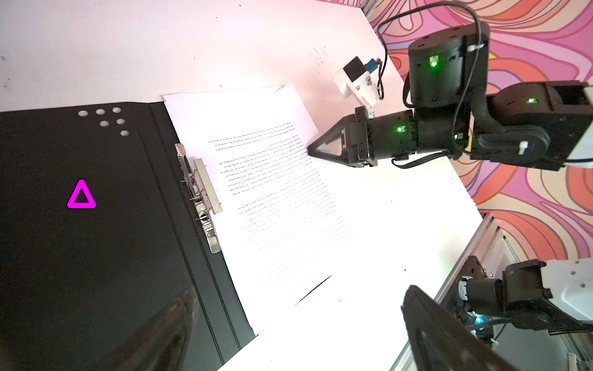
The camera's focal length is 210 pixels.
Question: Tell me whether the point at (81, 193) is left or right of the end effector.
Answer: Left

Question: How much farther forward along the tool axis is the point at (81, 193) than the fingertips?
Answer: 12.5 centimeters

